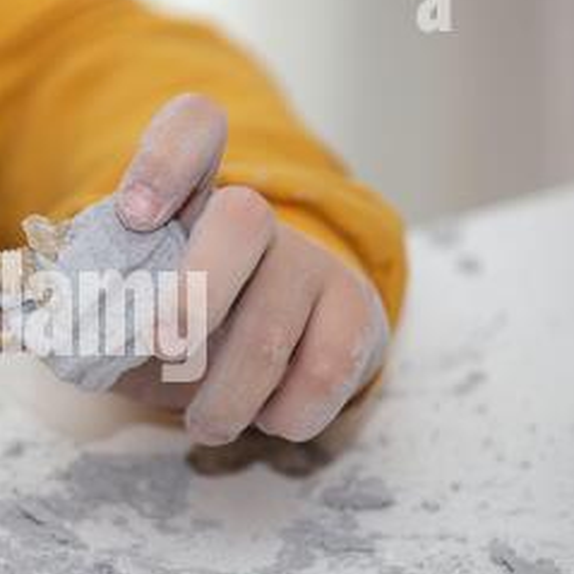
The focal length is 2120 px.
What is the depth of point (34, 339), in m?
0.395
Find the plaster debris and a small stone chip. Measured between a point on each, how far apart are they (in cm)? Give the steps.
Plaster debris: at (109, 301), depth: about 39.8 cm
Small stone chip: at (531, 570), depth: about 40.9 cm
Difference in the image plane: about 9.7 cm
Depth difference = 40.9 - 39.8 = 1.1 cm
Distance = sqrt(difference in the image plane^2 + depth difference^2) = sqrt(9.7^2 + 1.1^2) = 9.8 cm
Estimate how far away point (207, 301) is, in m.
0.399
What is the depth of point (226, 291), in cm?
40.2
